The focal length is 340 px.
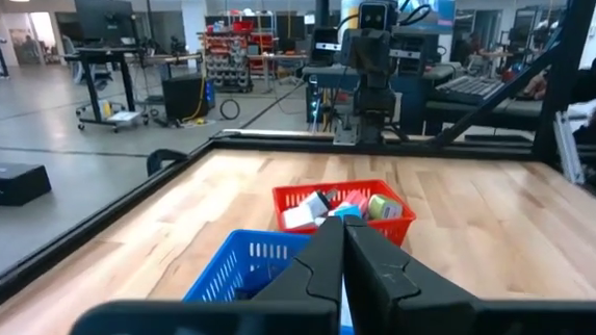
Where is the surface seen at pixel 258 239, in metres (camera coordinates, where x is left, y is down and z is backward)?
(0.038, 0.071, -0.332)

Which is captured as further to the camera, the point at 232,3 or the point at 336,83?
the point at 232,3

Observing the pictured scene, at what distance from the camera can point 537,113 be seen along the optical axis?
2.835 feet

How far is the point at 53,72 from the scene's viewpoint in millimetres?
5600

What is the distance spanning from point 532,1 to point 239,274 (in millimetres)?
4857

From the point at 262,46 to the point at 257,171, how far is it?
14.819ft

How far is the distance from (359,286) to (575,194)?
2.083 feet

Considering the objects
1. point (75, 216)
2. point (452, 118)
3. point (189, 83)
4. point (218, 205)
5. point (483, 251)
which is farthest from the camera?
point (189, 83)

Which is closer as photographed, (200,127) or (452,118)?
(452,118)

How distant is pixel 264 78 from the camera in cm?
512.7

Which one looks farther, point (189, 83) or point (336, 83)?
point (189, 83)

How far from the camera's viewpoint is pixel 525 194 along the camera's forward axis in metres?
0.54

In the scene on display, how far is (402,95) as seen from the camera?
39.09 inches

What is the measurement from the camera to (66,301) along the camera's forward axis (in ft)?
1.10

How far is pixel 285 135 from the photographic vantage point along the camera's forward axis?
828 mm

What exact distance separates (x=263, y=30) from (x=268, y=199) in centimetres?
466.4

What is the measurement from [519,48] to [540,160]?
411.6 centimetres

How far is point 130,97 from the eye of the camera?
13.850 feet

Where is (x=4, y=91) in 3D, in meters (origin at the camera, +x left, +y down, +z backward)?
(4.335, -1.130, -5.131)

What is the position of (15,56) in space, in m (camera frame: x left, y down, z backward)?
(4.008, -1.570, -4.915)

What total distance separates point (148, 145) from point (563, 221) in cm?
363.2

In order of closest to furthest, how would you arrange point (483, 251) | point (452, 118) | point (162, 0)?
point (483, 251) < point (452, 118) < point (162, 0)

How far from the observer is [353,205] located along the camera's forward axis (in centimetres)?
41.0
